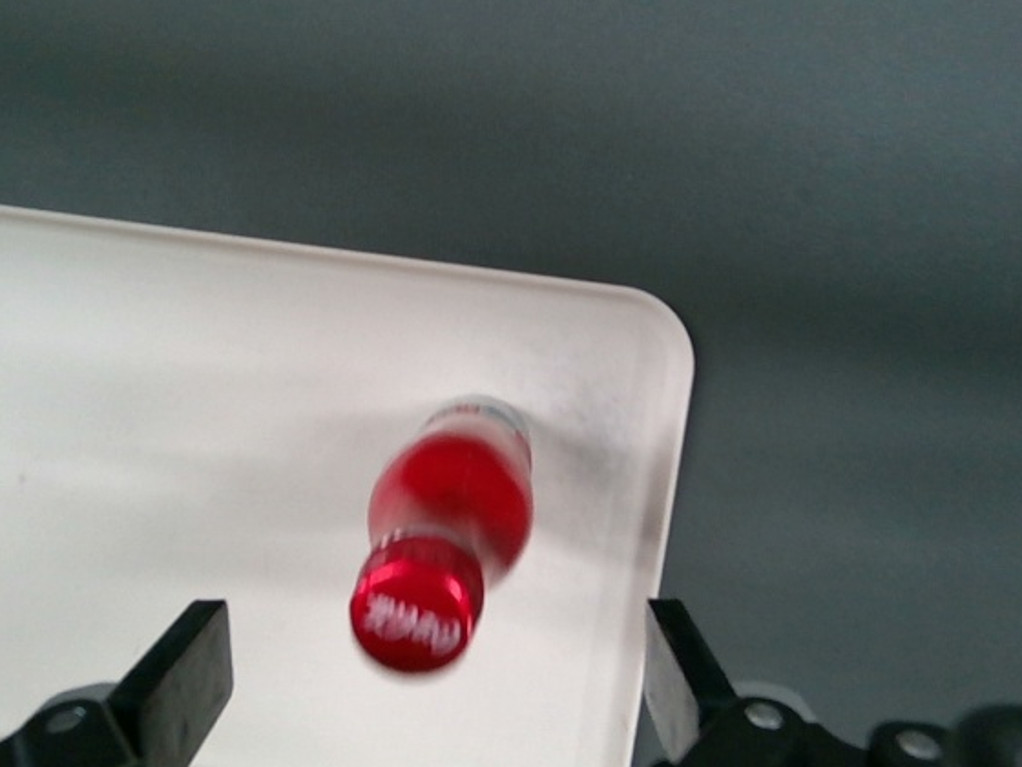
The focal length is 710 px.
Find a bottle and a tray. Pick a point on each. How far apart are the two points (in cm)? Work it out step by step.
Bottle: pixel (451, 506), depth ≈ 19.0 cm
Tray: pixel (143, 420), depth ≈ 33.5 cm
Offset in the image plane ≈ 15.3 cm
Depth offset = 33.5 - 19.0 = 14.5 cm
Total distance = √(offset in the image plane² + depth offset²) = √(15.3² + 14.5²) = 21.1 cm
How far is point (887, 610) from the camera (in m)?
0.325
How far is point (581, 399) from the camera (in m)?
0.323
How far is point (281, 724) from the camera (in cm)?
34.2
